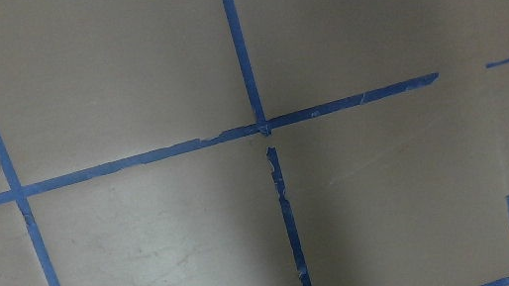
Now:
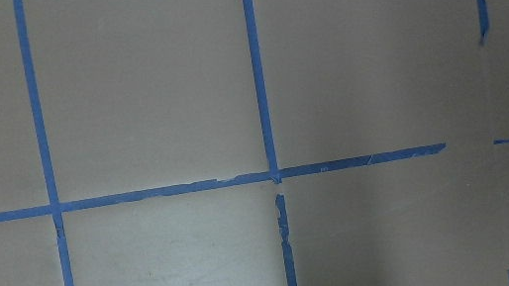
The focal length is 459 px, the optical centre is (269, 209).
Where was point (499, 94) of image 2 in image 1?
[489, 13]
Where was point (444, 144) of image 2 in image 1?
[436, 74]
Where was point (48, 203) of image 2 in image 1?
[7, 188]
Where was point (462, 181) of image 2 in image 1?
[457, 111]
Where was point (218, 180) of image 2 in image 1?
[201, 139]
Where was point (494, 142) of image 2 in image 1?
[486, 65]
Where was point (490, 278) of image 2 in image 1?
[489, 207]
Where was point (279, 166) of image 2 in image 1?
[267, 117]
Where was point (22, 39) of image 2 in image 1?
out of view
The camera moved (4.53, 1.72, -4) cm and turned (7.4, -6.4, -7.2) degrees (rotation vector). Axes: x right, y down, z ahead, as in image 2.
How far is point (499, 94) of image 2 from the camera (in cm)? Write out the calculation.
Same point in image 1: (489, 13)
Lens distortion: small
With the camera's turn undone = (489, 13) rotated by (-7.4, 6.4, 7.2) degrees = (565, 102)
Parallax in x = 565 − 499 = 66 px
Pixels from centre = 565 − 269 = 296 px
Depth = (focal length × move right − pixels from centre × move ahead) / parallax = (459 × 4.53 − 296 × (-4)) / 66 = (2079.27 − (-1184)) / 66 = 3263.27 / 66 = 49.4 cm
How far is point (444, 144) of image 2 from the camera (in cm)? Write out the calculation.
Same point in image 1: (436, 74)
Lens distortion: small
With the camera's turn undone = (436, 74) rotated by (-7.4, 6.4, 7.2) degrees = (504, 157)
Parallax in x = 504 − 444 = 60 px
Pixels from centre = 504 − 269 = 235 px
Depth = (focal length × move right − pixels from centre × move ahead) / parallax = (459 × 4.53 − 235 × (-4)) / 60 = (2079.27 − (-940)) / 60 = 3019.27 / 60 = 50.3 cm
